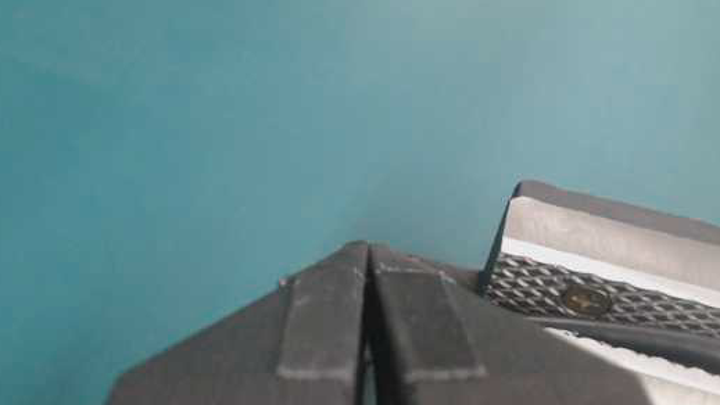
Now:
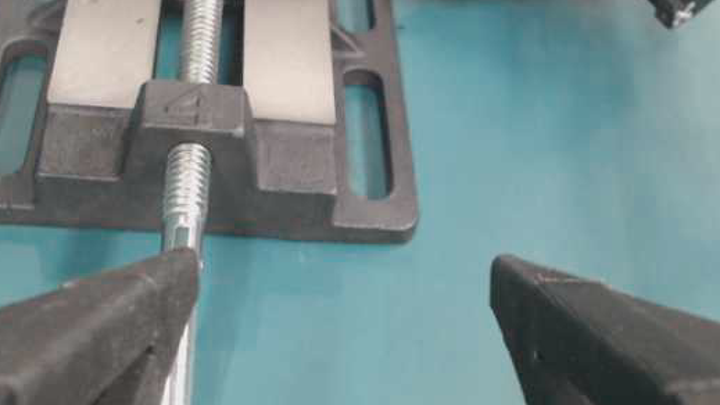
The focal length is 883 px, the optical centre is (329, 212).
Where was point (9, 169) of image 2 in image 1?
out of view
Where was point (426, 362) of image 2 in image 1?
out of view
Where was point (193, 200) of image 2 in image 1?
out of view
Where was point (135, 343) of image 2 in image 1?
on the gripper
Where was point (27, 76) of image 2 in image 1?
out of view
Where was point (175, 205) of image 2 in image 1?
out of view
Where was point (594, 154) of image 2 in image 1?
out of view
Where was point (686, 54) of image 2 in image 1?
out of view
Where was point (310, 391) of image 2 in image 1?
out of view
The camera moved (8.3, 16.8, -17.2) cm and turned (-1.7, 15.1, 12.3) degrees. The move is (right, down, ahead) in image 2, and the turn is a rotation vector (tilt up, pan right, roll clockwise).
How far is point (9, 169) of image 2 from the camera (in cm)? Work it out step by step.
In image 1: out of view, so can't triangulate
Estimated depth ≈ 32.6 cm
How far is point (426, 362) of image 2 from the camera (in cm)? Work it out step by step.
In image 1: out of view, so can't triangulate
Estimated depth ≈ 30.6 cm
